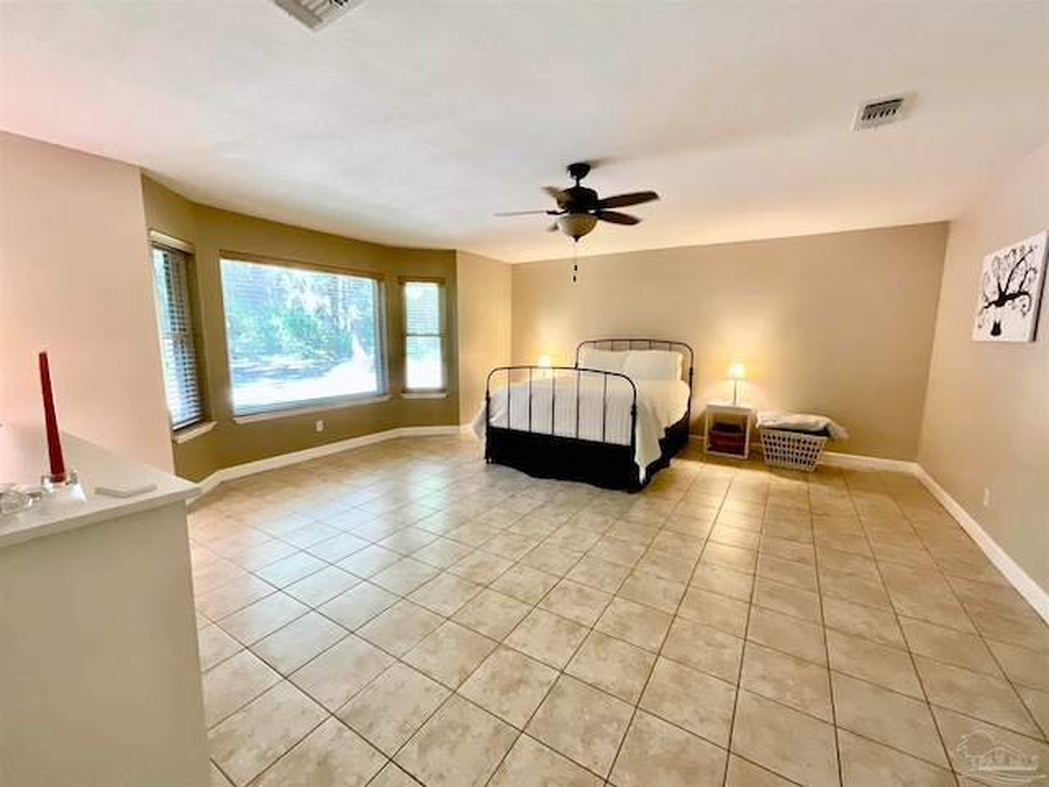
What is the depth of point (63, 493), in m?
1.00
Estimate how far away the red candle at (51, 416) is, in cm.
102.1
